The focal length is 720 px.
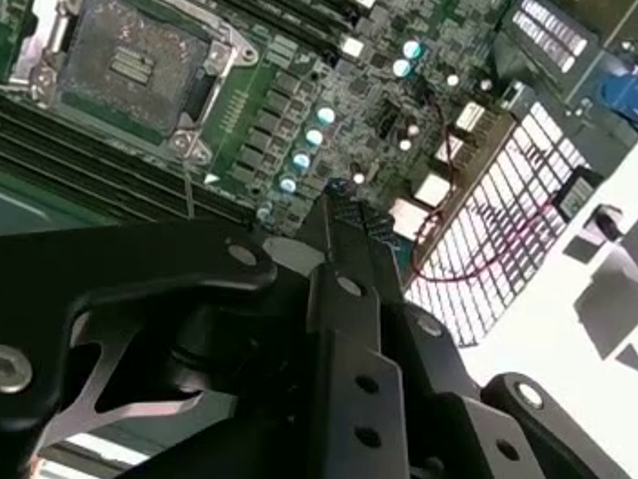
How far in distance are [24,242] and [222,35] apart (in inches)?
10.26

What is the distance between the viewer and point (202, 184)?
371 millimetres

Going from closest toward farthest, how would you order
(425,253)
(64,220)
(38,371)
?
(38,371) → (425,253) → (64,220)

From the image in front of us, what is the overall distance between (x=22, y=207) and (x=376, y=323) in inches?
11.89

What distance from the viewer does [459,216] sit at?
336 millimetres

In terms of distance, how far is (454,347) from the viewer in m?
0.123

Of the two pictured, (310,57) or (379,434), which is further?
(310,57)

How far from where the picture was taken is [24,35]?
335mm

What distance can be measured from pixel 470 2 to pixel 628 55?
11.5 centimetres

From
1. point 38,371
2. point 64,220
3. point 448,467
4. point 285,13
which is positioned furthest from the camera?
point 64,220

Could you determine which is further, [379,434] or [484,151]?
[484,151]

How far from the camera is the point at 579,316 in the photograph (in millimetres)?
429

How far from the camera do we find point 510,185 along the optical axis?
297mm

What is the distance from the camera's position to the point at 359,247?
0.470 feet

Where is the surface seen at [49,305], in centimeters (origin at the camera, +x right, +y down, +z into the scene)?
(-3.1, 0.8, 8.3)

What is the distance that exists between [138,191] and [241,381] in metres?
0.277

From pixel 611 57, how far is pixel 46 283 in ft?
0.662

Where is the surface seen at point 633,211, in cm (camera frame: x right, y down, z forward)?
(9.1, -0.8, 21.2)

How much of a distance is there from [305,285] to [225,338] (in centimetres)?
2.1

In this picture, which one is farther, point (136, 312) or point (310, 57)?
point (310, 57)

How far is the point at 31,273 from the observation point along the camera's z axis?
86 millimetres

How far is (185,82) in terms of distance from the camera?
344 mm

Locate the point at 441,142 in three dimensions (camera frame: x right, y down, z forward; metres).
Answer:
(0.058, -0.046, 0.347)
